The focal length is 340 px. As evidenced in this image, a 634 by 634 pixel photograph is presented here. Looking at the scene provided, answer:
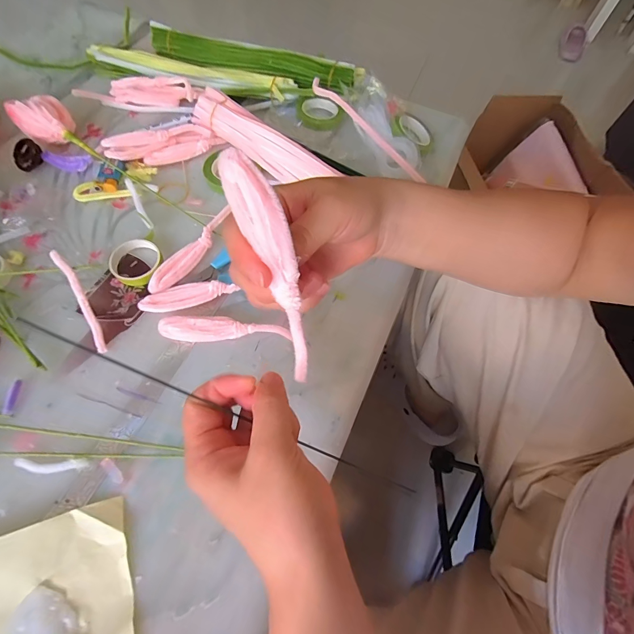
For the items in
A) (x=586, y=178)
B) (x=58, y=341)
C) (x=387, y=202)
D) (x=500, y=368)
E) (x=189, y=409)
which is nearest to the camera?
(x=189, y=409)

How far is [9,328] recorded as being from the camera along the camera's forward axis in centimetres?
30.8

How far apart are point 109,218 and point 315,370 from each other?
0.973ft

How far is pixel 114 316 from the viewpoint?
328 millimetres

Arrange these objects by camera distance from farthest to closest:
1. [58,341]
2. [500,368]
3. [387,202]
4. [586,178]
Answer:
1. [586,178]
2. [500,368]
3. [58,341]
4. [387,202]

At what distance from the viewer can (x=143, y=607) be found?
0.23m

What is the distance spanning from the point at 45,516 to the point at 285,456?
21.8 centimetres

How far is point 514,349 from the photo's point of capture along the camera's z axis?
367mm

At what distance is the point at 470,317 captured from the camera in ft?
1.23

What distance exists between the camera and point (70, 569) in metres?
0.24

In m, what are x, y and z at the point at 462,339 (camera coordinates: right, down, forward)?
(0.170, 0.027, 0.390)

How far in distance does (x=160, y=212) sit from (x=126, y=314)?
0.415 feet

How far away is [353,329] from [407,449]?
0.54 m

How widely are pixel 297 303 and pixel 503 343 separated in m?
0.29

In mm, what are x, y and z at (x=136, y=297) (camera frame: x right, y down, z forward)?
(-182, -20, 339)

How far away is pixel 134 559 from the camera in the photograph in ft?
0.80

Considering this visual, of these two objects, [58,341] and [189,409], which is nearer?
[189,409]

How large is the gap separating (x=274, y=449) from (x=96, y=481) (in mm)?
192

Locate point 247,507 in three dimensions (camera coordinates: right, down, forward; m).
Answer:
(-0.033, 0.091, 0.161)

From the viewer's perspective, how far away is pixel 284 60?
450 mm

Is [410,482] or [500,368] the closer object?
[500,368]

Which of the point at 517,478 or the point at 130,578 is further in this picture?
the point at 517,478

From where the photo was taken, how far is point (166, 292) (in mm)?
330
